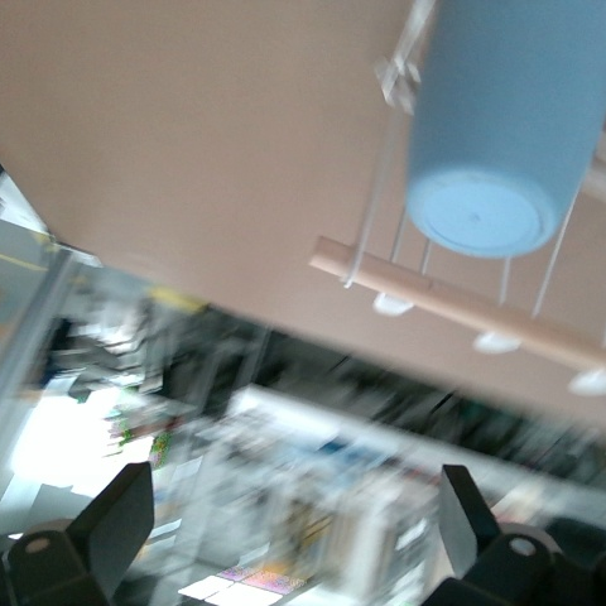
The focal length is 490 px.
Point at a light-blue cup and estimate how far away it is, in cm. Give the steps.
Pixel: (513, 125)
Edge pixels: (417, 95), (598, 139)
Span in the image = sqrt((598 - 417)^2 + (139 - 95)^2) = 186 px
Real span ≈ 6.5 cm
Distance from the camera = focal length * real span / span in the image = 490 * 6.5 / 186 = 17.1 cm
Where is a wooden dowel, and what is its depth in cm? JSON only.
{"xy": [513, 325], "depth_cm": 21.5}
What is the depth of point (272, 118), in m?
0.40
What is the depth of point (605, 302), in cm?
50.3
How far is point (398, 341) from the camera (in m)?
0.78
